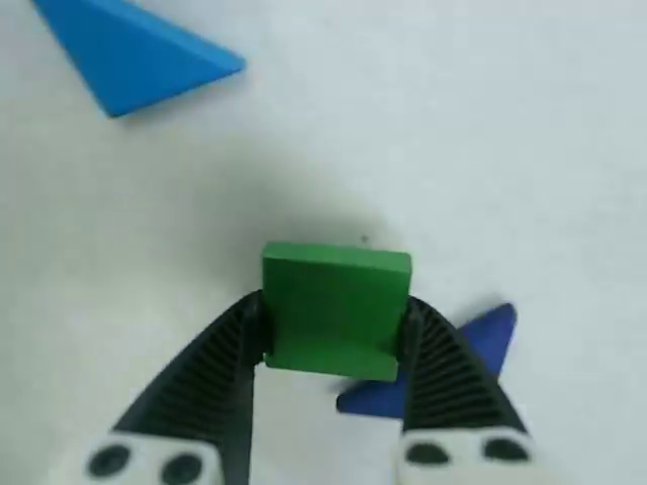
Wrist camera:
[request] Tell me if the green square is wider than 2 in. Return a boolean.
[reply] false
